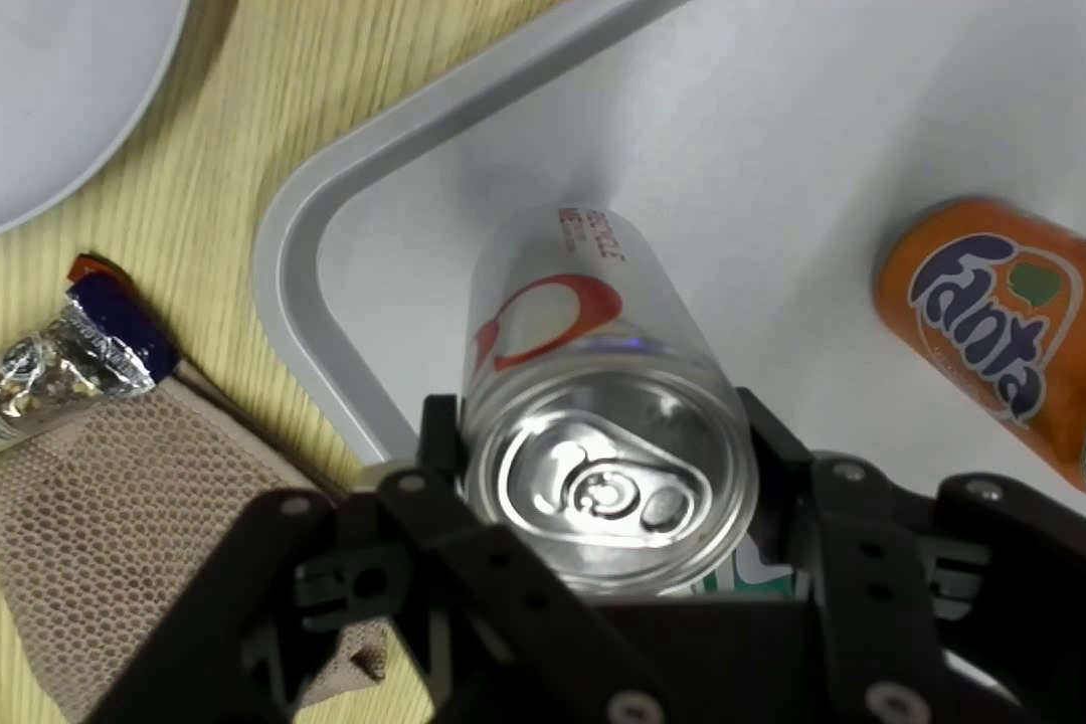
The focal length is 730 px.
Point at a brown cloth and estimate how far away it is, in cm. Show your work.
Location: (112, 501)
Opposite edges: (13, 618), (227, 402)
Size in the image = √((227 - 13)² + (618 - 402)²) = 304 px
True size ≈ 12.4 cm
Distance = focal length · true size / size in the image = 730 · 12.4 / 304 = 29.8 cm
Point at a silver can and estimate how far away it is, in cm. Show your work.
Location: (612, 469)
Opposite edges: (466, 401), (738, 401)
Size in the image = 738 - 466 = 272 px
True size ≈ 5.2 cm
Distance = focal length · true size / size in the image = 730 · 5.2 / 272 = 14.0 cm
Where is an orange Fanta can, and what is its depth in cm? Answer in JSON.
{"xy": [979, 283], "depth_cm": 22.1}
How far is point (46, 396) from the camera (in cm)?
27.1
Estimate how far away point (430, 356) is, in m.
0.28
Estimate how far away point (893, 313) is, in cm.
25.9
